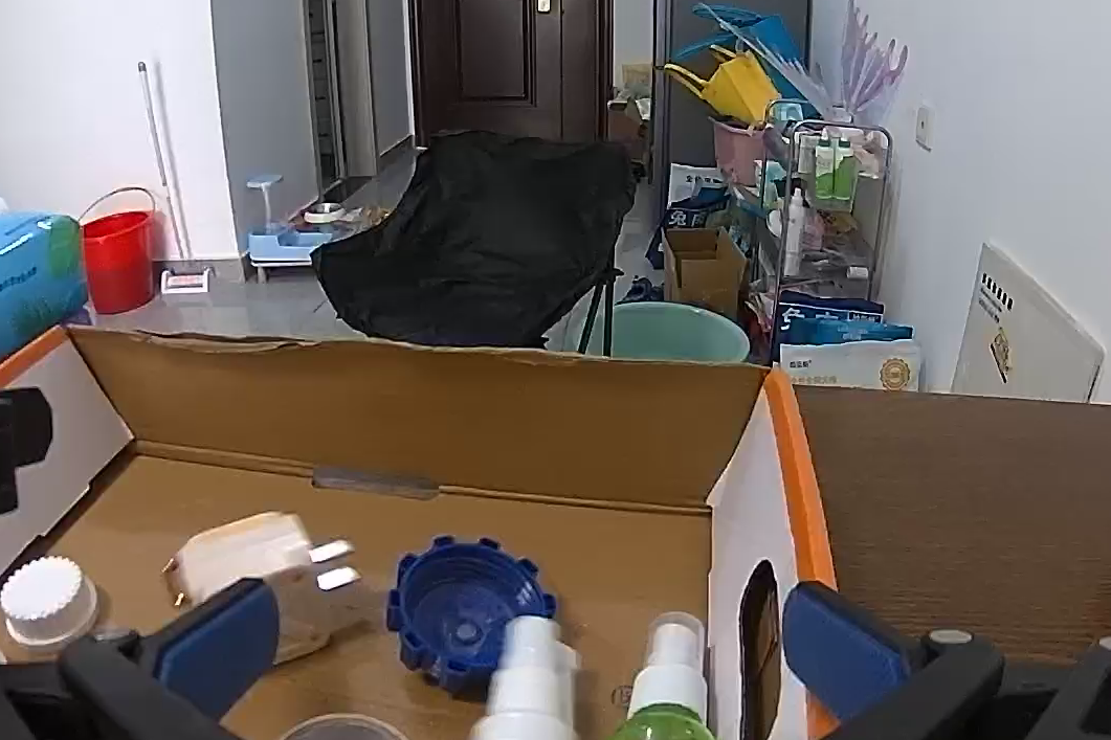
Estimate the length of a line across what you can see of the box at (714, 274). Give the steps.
Real size ≈ 21.7 cm
Edge pixels: (666, 274), (746, 274)
Apparent size = 746 - 666 = 80 px
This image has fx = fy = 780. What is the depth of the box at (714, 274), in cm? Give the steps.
Depth = focal length * real size / apparent size = 780 * 21.7 / 80 = 211.6 cm
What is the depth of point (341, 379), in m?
0.314
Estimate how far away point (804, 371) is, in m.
1.463
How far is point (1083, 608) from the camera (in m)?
0.252
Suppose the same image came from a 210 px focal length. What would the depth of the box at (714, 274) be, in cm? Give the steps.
Depth = focal length * real size / apparent size = 210 * 21.7 / 80 = 57.0 cm
